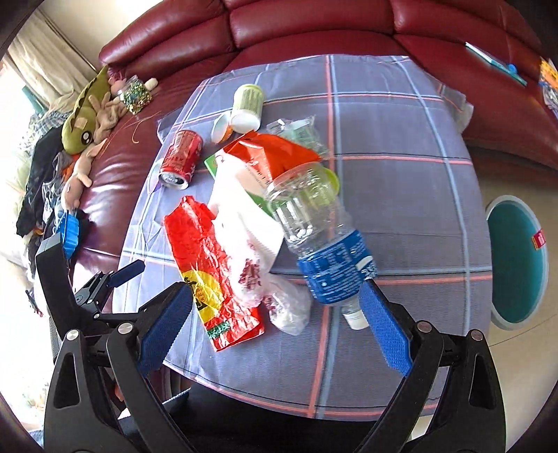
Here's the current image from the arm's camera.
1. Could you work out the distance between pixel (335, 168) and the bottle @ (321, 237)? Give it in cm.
About 13.9cm
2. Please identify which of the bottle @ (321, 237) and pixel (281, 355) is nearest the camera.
The bottle @ (321, 237)
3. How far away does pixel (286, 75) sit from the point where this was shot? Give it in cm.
About 39.1cm
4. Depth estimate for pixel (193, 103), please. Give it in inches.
About 18.0in
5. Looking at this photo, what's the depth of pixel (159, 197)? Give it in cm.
About 35.3cm
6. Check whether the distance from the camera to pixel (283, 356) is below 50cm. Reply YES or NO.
YES
